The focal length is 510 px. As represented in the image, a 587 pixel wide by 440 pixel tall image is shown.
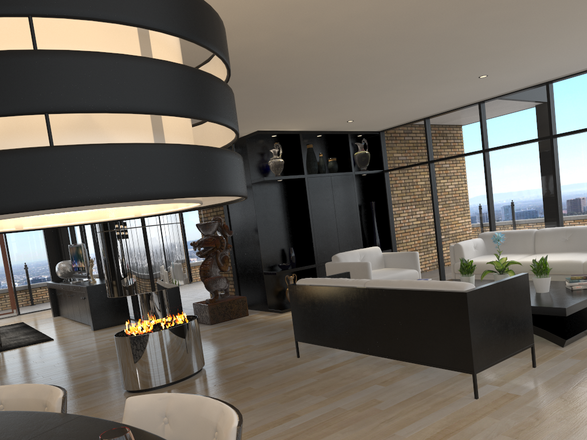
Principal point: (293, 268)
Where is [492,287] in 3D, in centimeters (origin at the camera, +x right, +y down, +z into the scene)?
(141, 14, 358)

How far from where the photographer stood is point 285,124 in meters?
7.17

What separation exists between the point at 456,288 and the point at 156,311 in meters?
2.75

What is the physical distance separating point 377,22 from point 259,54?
971 millimetres

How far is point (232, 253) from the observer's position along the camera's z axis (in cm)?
850

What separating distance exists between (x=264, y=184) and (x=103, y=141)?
7366 millimetres

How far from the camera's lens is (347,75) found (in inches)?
199

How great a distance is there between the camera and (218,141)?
0.92 metres

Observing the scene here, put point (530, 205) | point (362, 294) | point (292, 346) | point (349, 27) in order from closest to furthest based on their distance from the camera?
point (349, 27) → point (362, 294) → point (292, 346) → point (530, 205)

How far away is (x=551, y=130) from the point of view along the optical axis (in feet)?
21.7

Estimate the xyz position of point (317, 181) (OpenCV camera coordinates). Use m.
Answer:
(0.39, -1.38, 8.08)

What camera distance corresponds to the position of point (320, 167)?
8.33 meters

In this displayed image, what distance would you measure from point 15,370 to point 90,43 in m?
6.49

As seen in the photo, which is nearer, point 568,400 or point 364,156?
point 568,400

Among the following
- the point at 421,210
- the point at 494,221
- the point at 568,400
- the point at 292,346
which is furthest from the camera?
the point at 421,210

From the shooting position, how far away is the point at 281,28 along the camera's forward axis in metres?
3.61

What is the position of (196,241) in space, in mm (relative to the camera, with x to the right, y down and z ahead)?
(-1450, -405, 7594)

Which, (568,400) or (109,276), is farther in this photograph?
(109,276)

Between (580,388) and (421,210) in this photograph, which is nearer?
(580,388)

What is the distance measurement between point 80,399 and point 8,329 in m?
6.01

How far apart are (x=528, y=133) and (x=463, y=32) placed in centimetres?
326

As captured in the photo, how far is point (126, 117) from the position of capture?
64cm

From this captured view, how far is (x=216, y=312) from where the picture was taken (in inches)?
295
